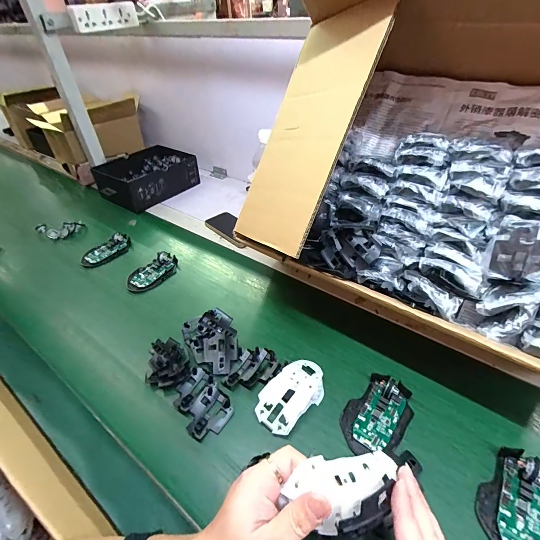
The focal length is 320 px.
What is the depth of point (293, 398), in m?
0.432
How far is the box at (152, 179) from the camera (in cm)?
97.4
